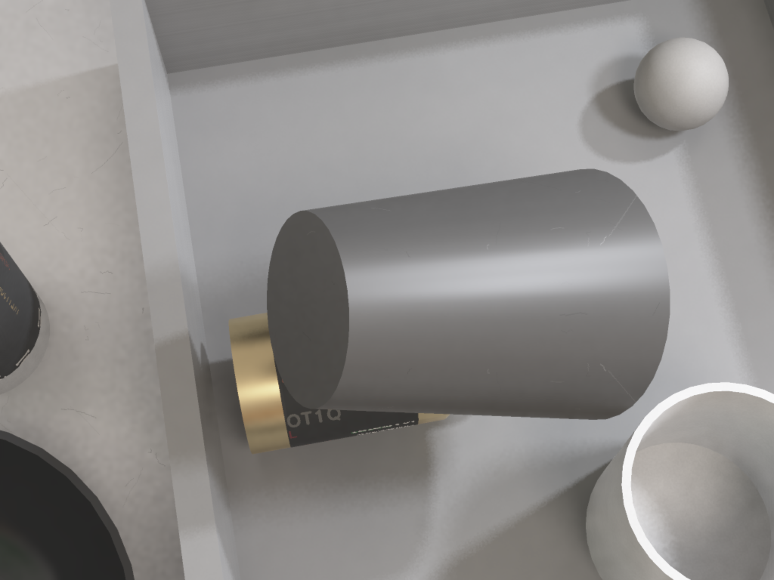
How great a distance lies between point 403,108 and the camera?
0.566 meters

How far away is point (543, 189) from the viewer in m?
0.417

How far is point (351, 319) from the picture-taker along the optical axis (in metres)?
0.371

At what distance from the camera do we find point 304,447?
0.512 m

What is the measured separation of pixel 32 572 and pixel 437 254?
0.221 metres

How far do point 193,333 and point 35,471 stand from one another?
7.8 cm

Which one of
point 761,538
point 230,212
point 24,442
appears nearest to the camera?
point 24,442

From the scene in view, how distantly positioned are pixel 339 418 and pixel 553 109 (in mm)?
182

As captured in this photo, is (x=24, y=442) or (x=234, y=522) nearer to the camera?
(x=24, y=442)

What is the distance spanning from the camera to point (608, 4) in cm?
58.6

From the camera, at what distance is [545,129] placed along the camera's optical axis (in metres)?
0.563

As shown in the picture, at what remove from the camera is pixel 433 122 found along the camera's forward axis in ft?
1.849

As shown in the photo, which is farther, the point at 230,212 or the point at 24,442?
the point at 230,212

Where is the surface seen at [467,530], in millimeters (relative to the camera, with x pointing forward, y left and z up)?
(501, -32, -95)

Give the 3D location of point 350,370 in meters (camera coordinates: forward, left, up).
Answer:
(0.377, 0.011, -0.024)

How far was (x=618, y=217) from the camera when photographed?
41.3cm

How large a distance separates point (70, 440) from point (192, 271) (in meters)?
0.084
